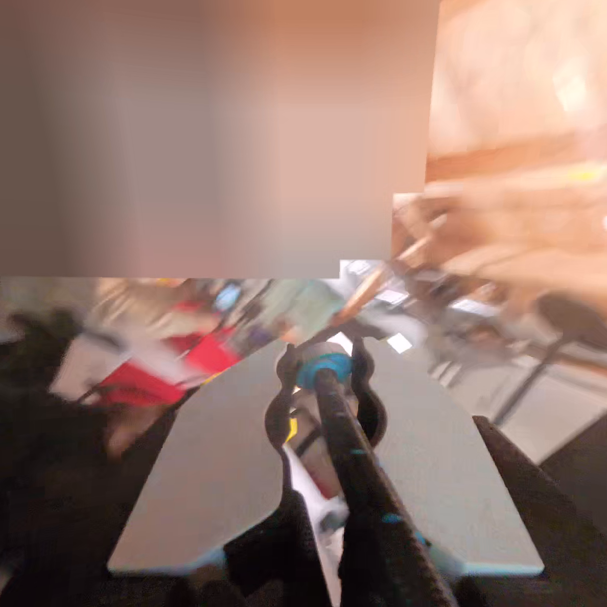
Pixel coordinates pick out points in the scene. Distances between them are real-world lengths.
straight-line distance the spot at (103,304) to the spot at (588,152) = 310.4 cm
the spot at (321,407) z distance from camera = 10.3 cm
depth of the spot at (98,493) = 7.3 cm
the spot at (24,567) or the spot at (103,304) in front = the spot at (24,567)
